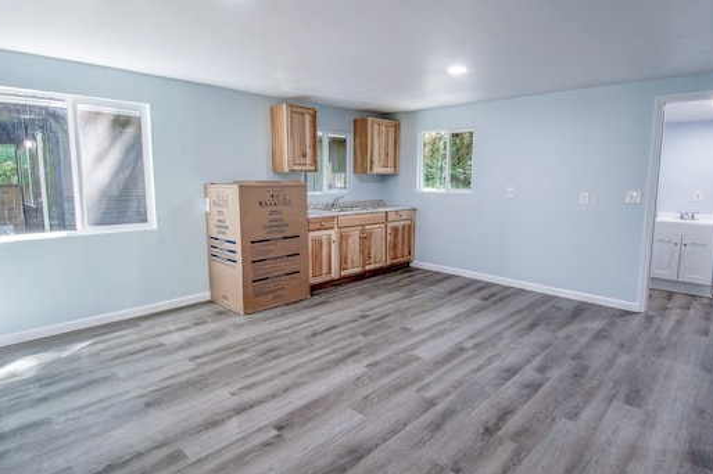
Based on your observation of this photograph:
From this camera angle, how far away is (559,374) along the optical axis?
2873 mm

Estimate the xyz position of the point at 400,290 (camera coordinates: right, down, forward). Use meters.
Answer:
(0.54, 0.66, 4.92)

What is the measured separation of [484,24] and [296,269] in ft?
9.94

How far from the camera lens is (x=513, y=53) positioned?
305 centimetres

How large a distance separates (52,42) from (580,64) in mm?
4131

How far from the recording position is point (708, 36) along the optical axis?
263 cm

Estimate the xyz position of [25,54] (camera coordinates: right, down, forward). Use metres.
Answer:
(-2.65, -1.46, 3.15)

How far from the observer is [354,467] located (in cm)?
195

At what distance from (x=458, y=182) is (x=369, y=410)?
393 cm

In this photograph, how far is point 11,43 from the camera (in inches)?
114

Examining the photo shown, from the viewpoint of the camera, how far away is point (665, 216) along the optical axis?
5299 millimetres

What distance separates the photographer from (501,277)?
518 cm

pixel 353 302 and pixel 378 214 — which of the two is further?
pixel 378 214

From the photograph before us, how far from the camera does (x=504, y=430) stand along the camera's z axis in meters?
2.25

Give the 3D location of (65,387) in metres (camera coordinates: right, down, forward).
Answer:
(-1.94, 1.00, 2.67)

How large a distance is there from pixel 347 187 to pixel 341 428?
4.14 metres

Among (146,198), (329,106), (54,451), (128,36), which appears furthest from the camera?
(329,106)

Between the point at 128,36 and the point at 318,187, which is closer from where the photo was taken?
the point at 128,36

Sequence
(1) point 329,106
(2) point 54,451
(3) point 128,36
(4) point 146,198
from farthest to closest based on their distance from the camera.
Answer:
(1) point 329,106
(4) point 146,198
(3) point 128,36
(2) point 54,451

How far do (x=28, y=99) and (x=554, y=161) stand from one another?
5241mm

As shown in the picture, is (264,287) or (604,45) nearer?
(604,45)

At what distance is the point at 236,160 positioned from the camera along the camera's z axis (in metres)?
4.57

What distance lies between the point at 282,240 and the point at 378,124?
2.52 meters
